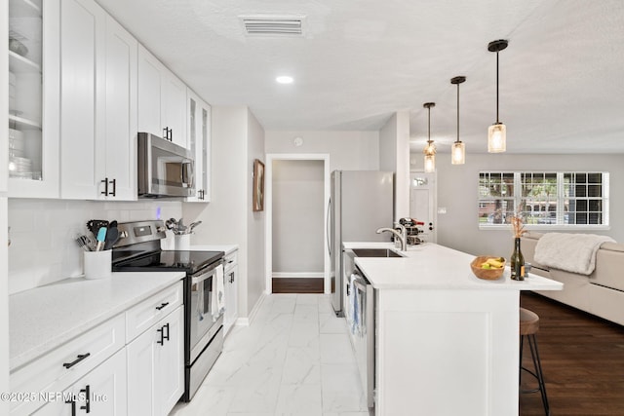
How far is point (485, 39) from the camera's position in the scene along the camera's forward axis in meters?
2.17

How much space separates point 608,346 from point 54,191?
458 cm

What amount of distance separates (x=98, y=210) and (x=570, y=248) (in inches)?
202

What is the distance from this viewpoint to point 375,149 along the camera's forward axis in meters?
4.84

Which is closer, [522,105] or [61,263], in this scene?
[61,263]

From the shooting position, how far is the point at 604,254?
3.70 meters

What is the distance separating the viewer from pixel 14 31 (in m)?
1.32

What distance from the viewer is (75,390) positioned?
1.18m

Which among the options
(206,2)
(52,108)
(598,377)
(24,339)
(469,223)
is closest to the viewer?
(24,339)

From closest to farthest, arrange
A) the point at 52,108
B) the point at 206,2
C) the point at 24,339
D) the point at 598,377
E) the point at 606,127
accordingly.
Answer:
the point at 24,339 < the point at 52,108 < the point at 206,2 < the point at 598,377 < the point at 606,127

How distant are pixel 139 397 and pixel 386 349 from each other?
132cm

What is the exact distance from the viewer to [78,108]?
162cm

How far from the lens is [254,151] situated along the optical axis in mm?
4148

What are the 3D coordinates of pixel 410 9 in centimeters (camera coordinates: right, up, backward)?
(57, 114, -183)

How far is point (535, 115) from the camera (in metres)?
4.17

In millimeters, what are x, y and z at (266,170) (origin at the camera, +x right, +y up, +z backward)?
(-691, 580, -4879)

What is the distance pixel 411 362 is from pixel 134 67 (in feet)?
8.40

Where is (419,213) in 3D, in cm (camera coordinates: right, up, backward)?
(220, -12, -654)

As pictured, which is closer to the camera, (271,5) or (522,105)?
(271,5)

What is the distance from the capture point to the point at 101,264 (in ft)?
6.38

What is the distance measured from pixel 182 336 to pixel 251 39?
2.07 m

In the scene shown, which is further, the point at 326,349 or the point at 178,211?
the point at 178,211

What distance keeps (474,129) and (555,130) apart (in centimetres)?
127
